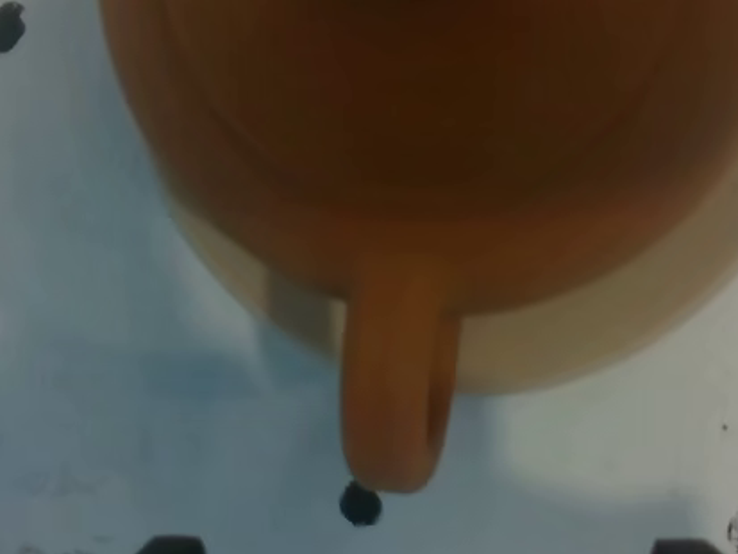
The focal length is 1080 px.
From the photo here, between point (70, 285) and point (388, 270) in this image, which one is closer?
point (388, 270)

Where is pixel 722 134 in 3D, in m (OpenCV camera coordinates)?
(0.043, -0.017, 0.132)

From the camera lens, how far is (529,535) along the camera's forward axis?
19.0cm

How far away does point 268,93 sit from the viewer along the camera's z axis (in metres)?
0.129

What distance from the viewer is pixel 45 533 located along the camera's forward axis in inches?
8.14

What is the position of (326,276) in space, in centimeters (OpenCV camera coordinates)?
(-0.6, 0.0, 14.1)

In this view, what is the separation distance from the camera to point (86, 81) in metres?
0.198

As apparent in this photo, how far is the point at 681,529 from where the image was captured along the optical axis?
0.185 metres

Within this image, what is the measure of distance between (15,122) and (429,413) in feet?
0.335

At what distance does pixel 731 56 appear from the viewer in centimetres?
12.8

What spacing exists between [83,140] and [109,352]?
39 mm

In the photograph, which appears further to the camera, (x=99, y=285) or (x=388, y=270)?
(x=99, y=285)

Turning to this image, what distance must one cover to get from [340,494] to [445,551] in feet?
0.070

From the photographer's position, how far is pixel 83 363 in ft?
0.665

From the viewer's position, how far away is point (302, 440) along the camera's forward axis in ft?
0.645

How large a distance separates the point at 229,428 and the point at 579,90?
0.102 m

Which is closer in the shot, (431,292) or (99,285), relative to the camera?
(431,292)

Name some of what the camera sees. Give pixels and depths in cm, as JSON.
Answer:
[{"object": "teapot", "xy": [445, 74], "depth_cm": 12.4}, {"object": "handle", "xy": [397, 394], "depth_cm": 13.7}]
